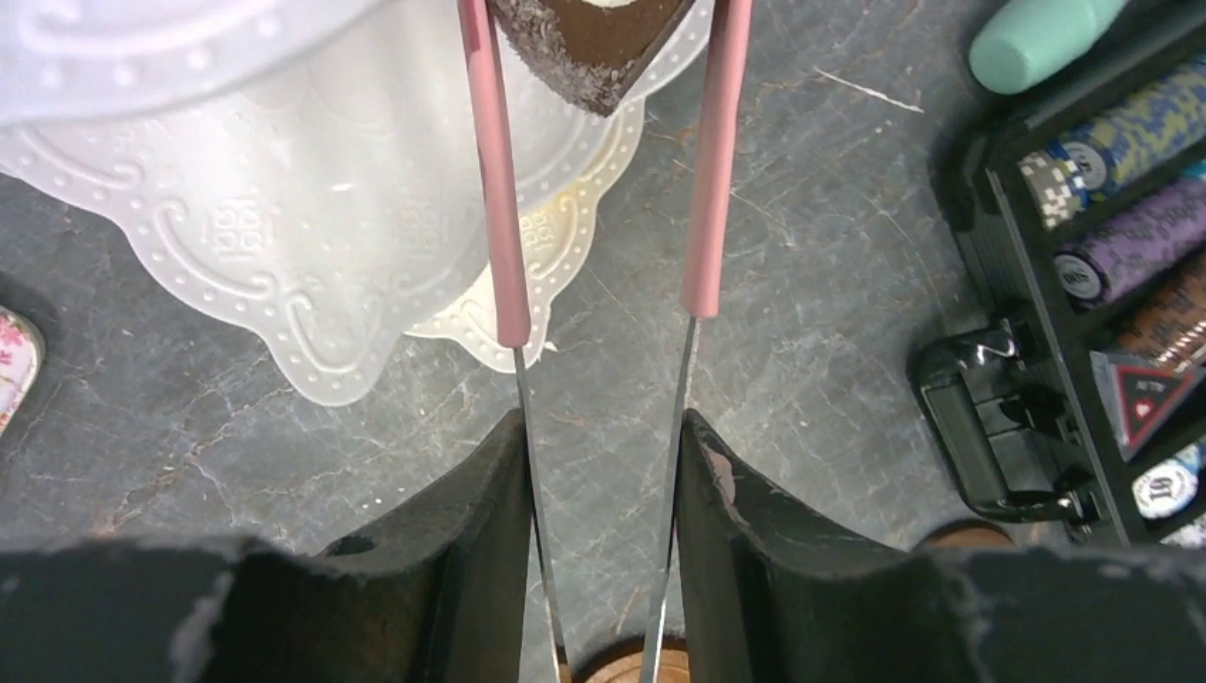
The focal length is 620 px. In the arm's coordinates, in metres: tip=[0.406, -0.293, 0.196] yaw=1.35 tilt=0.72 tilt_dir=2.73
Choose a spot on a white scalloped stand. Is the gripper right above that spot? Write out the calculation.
White scalloped stand: at (559, 226)
Where the gripper would land: (552, 322)
Error right in the picture ≈ 0.005 m
Error up in the picture ≈ 0.047 m
Picture right, in the arm's axes = (cos(yaw), sin(yaw)) = (cos(1.35), sin(1.35)) = (0.219, 0.976)
Picture up, in the arm's axes = (-sin(yaw), cos(yaw)) = (-0.976, 0.219)
Move = error right × picture right + error up × picture up = 0.005 × (0.219, 0.976) + 0.047 × (-0.976, 0.219) = (-0.045, 0.015) m
Goal = tip + move = (0.406, -0.293) + (-0.045, 0.015) = (0.361, -0.278) m
Distance to move = √((-0.045)² + 0.015²) = 0.047 m
Lined up (within 0.02 m)? 0.047 ≥ 0.02, so no
